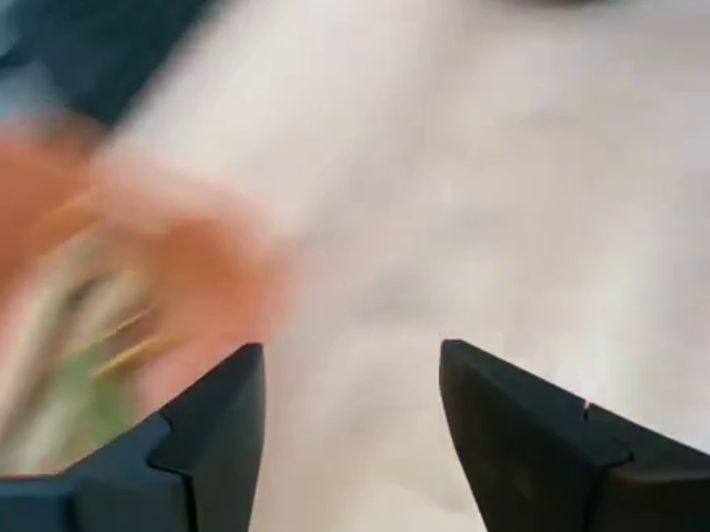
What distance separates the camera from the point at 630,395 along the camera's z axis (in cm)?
28.0

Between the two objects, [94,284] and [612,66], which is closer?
[94,284]

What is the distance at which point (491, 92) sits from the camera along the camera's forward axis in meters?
0.326

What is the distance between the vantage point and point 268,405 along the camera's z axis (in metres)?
0.247

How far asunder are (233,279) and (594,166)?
0.722ft

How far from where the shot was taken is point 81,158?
0.198 m

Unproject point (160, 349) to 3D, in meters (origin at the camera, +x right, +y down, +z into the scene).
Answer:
(-0.094, 0.040, 0.244)

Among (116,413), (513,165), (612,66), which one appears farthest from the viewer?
(612,66)

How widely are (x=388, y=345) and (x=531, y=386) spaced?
18.3cm

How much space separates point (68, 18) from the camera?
30.7 centimetres

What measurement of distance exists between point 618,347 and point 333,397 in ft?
0.503

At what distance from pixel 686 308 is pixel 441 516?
17.7cm

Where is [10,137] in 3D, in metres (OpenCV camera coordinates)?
(-0.133, -0.050, 0.187)

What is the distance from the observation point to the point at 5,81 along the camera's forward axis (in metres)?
1.149

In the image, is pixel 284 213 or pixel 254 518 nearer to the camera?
pixel 254 518

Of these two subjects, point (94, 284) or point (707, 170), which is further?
point (707, 170)

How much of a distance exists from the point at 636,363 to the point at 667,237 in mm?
78

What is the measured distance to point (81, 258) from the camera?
0.238 m

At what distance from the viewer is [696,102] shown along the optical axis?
1.144 feet

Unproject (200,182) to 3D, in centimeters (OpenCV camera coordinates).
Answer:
(-8.4, -4.5, 27.6)

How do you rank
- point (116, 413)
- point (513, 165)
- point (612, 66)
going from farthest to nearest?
1. point (612, 66)
2. point (513, 165)
3. point (116, 413)

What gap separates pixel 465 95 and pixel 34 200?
0.244 meters

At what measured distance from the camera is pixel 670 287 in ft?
0.997
